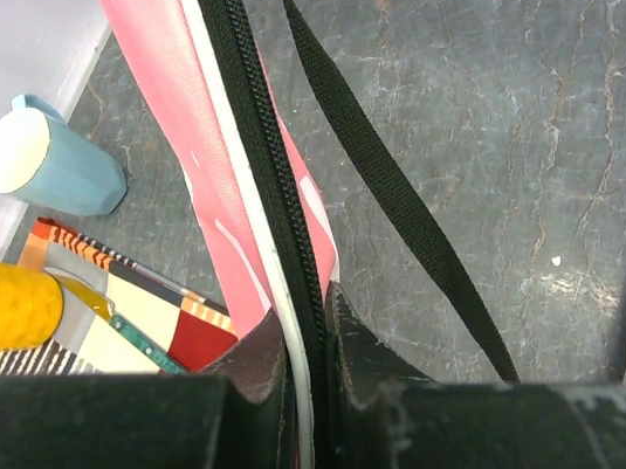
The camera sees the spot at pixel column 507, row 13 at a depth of 40 centimetres.
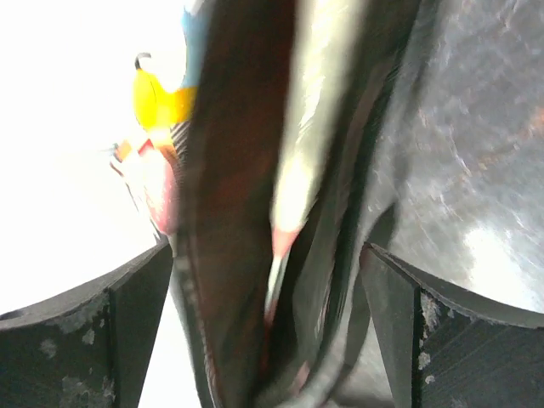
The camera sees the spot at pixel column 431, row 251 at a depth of 33 centimetres.
